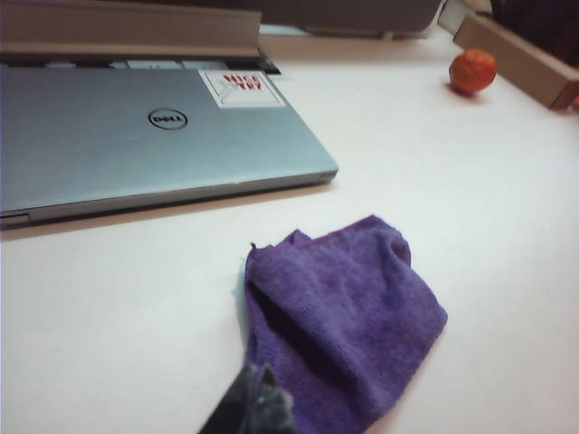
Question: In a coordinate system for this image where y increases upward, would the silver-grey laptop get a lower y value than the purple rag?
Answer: no

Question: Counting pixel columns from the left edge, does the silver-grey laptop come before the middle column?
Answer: yes

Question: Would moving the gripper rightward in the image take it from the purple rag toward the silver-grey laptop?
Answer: no

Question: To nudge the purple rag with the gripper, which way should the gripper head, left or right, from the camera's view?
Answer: right

